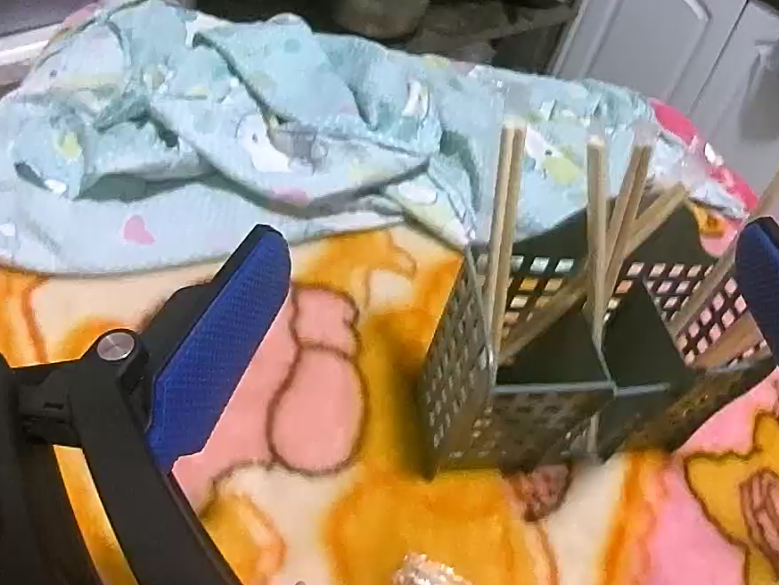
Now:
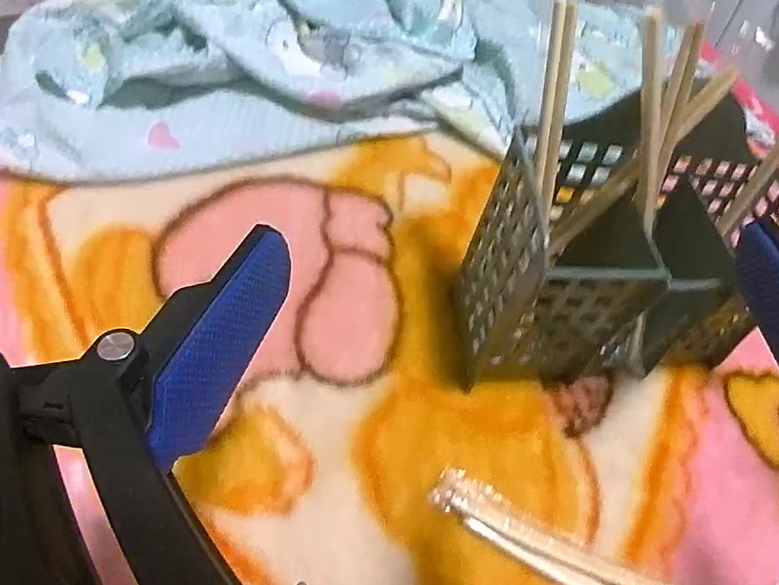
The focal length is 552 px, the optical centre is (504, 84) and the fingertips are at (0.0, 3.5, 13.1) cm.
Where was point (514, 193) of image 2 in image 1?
[474, 292]
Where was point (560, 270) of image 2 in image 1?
[506, 387]
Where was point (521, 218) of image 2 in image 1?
[479, 322]
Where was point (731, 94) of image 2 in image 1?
[682, 206]
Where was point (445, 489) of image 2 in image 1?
[409, 571]
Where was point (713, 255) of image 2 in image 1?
[664, 358]
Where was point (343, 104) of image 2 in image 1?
[310, 201]
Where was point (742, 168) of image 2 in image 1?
[698, 269]
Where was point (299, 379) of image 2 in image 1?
[271, 469]
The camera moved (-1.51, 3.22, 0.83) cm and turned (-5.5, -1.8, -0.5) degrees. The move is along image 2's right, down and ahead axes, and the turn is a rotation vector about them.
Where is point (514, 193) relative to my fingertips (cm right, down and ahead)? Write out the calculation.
Match in image 1: (474, 292)
Lens distortion: too large to triangulate
Depth by eye ≈ 23.6 cm
Right of the camera = (x − centre x) × depth / focal length = (514 − 504) × 23.6 / 552 = 0.4 cm
Down from the camera = (y − centre y) × depth / focal length = (193 − 84) × 23.6 / 552 = 4.7 cm
Offset = (right, down, depth) − fingertips = (0.4, 4.7, 23.6) − (0.0, 3.5, 13.1) = (0.4, 1.2, 10.5) cm
If I closed now, would that point be between the fingertips? no
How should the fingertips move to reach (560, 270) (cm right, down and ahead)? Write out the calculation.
Match in image 1: (506, 387)
Lens distortion: too large to triangulate
Depth by eye ≈ 20.4 cm
Right of the camera ≈ 2.2 cm
Down from the camera ≈ 7.2 cm
Offset = (right, down, depth) − fingertips = (2.2, 7.2, 20.4) − (0.0, 3.5, 13.1) = (2.2, 3.7, 7.3) cm
If I closed now, would that point be between the fingertips? no
